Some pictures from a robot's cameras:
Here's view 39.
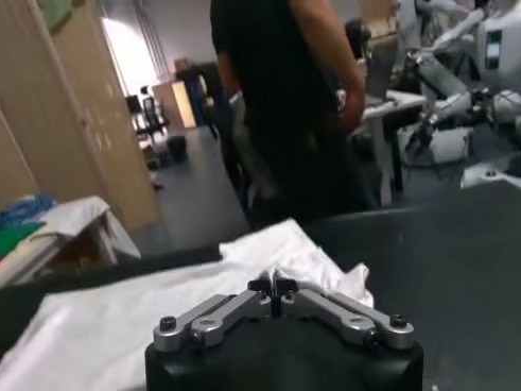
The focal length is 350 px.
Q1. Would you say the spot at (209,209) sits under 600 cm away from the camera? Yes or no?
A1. yes

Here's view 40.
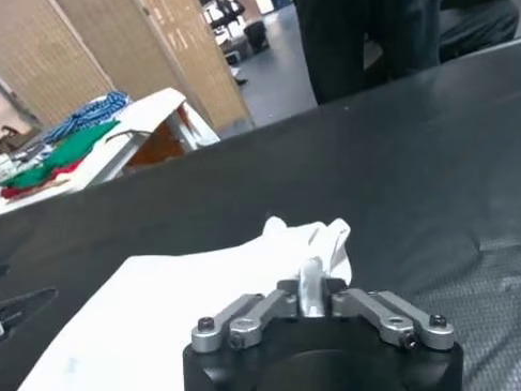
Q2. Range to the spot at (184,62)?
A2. It's about 241 cm away.

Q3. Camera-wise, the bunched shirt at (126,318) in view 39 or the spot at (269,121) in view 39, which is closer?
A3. The bunched shirt at (126,318) in view 39, I think.

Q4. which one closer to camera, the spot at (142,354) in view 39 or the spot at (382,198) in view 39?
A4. The spot at (142,354) in view 39 sits closer.

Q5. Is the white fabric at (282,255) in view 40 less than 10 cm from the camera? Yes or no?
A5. no

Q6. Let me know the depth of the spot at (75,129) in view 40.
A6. About 115 cm.

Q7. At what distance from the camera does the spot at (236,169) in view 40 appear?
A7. Close to 52 cm.

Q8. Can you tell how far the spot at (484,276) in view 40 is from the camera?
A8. Somewhere near 22 cm.

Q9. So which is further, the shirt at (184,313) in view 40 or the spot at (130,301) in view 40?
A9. I think the spot at (130,301) in view 40.

